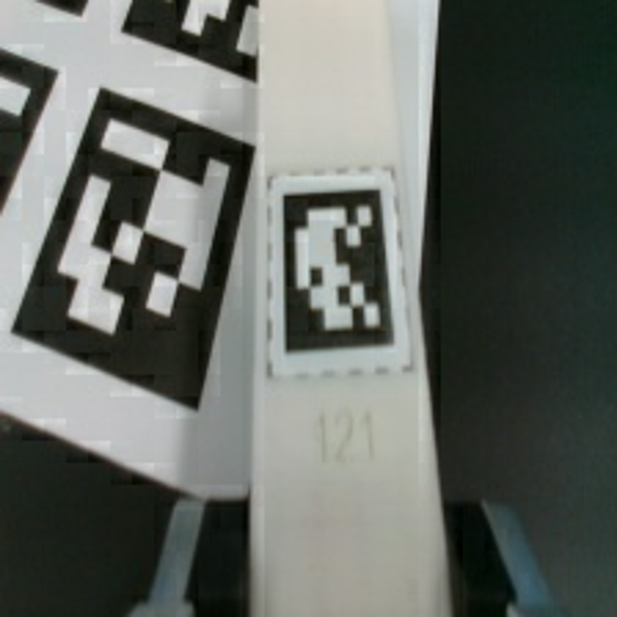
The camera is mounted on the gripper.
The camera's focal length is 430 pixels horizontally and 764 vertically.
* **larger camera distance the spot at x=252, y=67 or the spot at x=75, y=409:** The spot at x=252, y=67.
